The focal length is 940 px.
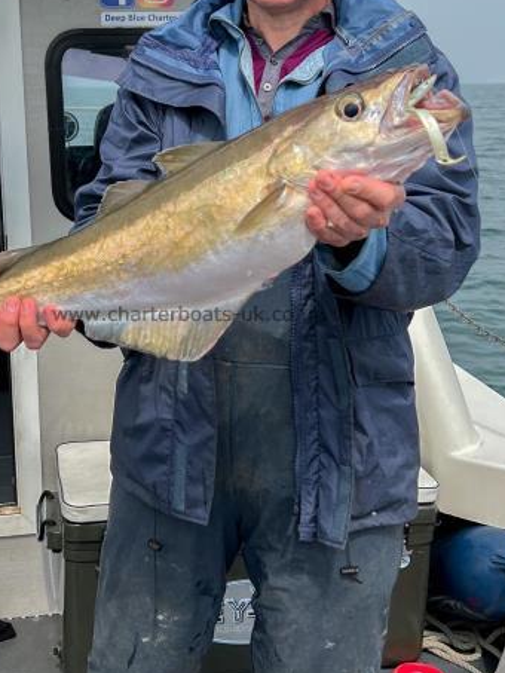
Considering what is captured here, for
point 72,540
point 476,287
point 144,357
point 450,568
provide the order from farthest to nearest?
1. point 476,287
2. point 450,568
3. point 72,540
4. point 144,357

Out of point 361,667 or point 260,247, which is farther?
point 361,667

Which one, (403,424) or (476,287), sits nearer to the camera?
(403,424)

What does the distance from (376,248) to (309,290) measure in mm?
278

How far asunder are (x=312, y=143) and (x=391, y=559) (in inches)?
48.3

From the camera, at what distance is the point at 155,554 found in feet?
8.85

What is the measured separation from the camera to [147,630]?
2729mm

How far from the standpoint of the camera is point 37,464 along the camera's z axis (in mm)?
4768

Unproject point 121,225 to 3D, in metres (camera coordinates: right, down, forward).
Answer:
(-0.34, -0.29, 2.42)

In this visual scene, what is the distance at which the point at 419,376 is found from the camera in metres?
5.03

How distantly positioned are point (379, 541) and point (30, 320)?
113 centimetres

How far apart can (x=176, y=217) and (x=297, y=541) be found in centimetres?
94

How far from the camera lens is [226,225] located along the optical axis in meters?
2.23

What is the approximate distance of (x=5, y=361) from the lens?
7918mm

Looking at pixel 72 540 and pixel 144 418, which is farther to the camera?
pixel 72 540

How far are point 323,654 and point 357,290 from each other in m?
1.06

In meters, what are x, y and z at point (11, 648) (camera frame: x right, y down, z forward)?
(-1.21, 1.56, 4.67)

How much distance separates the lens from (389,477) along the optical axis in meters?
2.55

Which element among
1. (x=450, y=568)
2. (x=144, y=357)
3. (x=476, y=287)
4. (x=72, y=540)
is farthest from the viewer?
(x=476, y=287)

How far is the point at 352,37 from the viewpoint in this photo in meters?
2.41

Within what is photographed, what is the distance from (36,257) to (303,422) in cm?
85

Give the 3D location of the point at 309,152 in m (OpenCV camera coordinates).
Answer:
(0.12, -0.41, 2.06)

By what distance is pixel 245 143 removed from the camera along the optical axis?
218cm
